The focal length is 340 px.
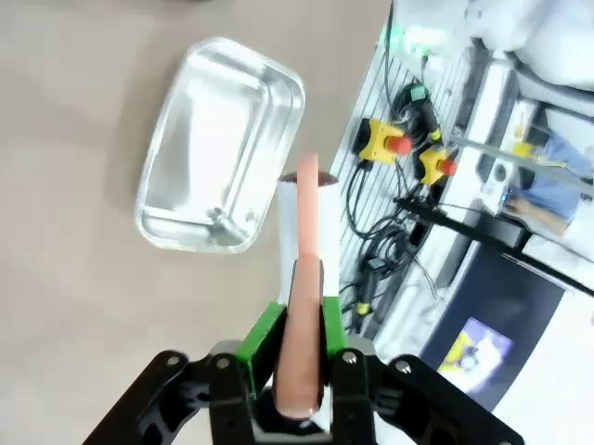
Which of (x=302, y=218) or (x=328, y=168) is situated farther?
(x=328, y=168)

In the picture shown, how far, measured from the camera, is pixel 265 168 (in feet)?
1.094

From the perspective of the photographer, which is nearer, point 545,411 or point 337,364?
point 337,364

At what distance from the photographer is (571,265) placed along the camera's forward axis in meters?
1.170

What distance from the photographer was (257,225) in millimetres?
338

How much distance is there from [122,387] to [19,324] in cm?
17.2

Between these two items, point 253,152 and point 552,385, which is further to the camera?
point 552,385

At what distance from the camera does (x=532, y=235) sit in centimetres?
133.1

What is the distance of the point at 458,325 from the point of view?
880 millimetres

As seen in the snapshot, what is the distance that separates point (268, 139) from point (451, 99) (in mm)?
713

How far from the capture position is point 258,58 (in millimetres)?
264

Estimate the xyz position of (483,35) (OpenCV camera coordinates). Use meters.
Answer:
(0.339, -0.348, 0.476)

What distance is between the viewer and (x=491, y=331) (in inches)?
31.98

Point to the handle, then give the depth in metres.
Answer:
(303, 362), 0.120 metres

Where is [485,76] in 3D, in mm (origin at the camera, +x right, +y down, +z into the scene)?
(562, -448, 821)

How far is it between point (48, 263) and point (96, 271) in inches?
2.12

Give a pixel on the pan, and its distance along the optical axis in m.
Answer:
(224, 149), 0.343 m

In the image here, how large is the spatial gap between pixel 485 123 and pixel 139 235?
1.009 meters

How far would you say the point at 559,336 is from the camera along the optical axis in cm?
110.8
